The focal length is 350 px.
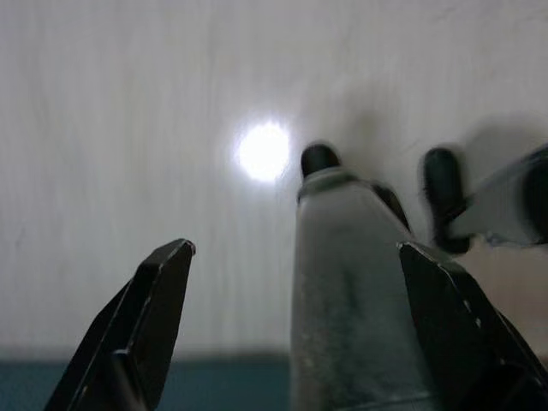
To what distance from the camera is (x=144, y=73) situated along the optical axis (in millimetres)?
593

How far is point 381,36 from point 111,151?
0.50m

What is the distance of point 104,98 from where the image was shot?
23.93 inches

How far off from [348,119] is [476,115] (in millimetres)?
210

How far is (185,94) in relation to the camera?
0.59 metres

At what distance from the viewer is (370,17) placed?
0.55 metres

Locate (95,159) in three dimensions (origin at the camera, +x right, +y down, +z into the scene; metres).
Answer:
(-0.330, -0.082, 0.630)

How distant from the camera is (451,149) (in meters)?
0.59

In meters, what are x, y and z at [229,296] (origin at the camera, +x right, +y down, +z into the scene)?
(-0.090, 0.175, 0.664)

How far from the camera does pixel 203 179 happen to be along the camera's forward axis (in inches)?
24.56

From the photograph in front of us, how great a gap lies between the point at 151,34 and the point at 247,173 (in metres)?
0.28

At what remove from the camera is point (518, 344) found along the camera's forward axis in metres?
0.07

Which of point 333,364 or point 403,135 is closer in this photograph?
point 333,364

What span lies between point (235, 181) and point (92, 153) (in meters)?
0.26

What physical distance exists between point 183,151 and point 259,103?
0.16m

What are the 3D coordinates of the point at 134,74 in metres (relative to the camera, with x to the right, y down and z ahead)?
(-0.245, -0.224, 0.595)

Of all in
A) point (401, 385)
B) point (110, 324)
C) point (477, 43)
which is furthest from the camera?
point (477, 43)

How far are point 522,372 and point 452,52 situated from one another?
609mm

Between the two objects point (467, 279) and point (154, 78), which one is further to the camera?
point (154, 78)

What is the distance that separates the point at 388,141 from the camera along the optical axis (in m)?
0.59

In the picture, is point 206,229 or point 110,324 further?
point 206,229

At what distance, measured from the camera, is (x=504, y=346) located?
6.7 cm

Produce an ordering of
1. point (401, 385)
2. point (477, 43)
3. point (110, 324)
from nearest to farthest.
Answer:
point (110, 324), point (401, 385), point (477, 43)
